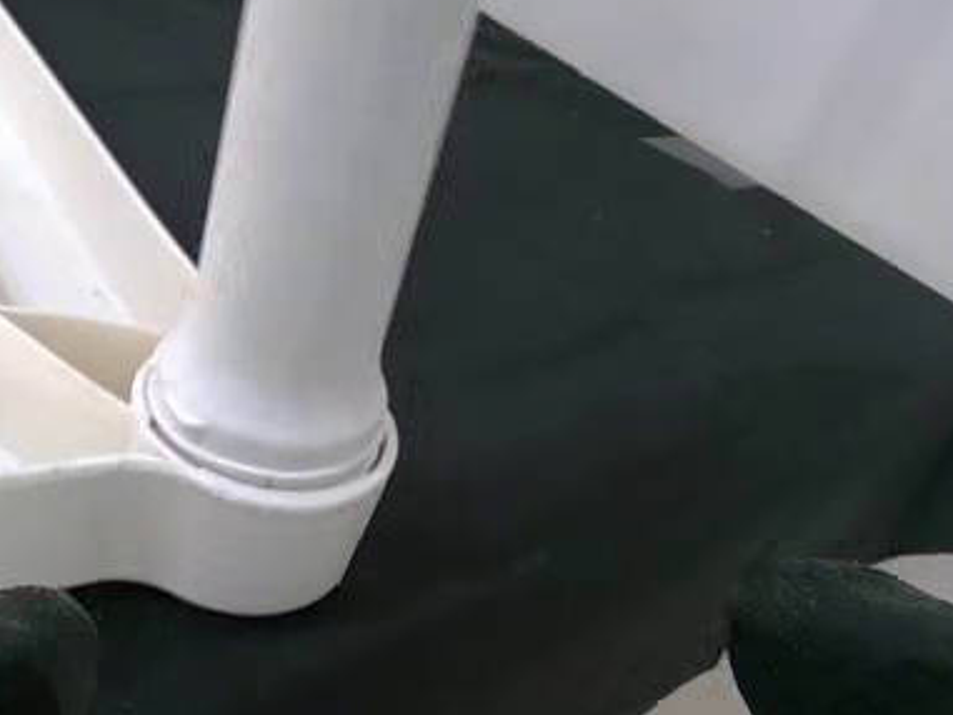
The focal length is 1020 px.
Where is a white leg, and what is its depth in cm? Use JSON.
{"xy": [268, 393], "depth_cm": 20.5}
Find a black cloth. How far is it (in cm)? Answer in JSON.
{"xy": [656, 381], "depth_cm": 37.6}
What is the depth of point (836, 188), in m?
0.526
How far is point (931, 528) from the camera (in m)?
0.484
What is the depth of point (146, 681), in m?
0.221
